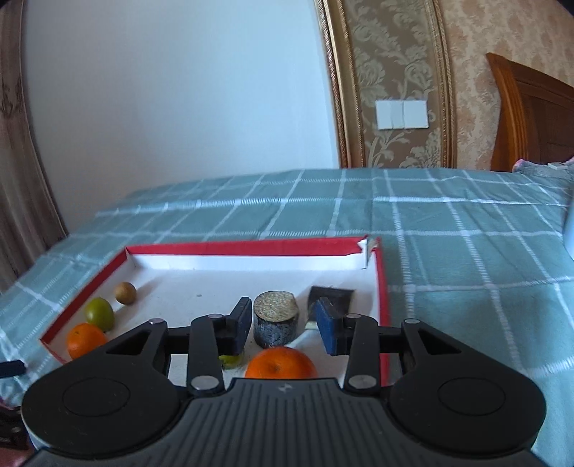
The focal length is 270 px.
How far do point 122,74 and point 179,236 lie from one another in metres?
0.773

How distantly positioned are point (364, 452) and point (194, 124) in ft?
3.041

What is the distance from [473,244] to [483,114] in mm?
833

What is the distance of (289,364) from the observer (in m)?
0.149

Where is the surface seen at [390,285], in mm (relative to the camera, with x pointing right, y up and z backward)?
(102, -44, -242)

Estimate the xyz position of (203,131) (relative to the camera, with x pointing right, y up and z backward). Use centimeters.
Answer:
(-26.9, 35.7, -81.2)

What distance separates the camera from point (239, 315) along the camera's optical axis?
104mm

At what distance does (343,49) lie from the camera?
0.604 m

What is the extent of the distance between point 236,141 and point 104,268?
65.4 cm

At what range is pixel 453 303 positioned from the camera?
0.203 m

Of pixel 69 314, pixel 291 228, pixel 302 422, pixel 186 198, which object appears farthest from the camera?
pixel 186 198

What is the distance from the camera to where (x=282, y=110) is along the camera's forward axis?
78.3 centimetres

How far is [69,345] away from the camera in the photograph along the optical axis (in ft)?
0.576

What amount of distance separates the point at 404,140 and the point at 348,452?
2.832ft

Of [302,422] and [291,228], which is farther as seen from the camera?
[291,228]

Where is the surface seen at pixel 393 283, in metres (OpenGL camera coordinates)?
(0.106, -0.043, -0.242)

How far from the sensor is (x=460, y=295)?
208 mm

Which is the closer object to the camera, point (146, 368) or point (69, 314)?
point (146, 368)

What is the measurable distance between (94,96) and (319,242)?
3.403ft

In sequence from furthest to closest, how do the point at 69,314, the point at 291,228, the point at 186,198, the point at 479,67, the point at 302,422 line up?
1. the point at 479,67
2. the point at 186,198
3. the point at 291,228
4. the point at 69,314
5. the point at 302,422

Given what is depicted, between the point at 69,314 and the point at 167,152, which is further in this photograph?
the point at 167,152

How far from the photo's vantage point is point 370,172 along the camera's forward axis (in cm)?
52.6

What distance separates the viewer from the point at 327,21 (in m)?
0.561
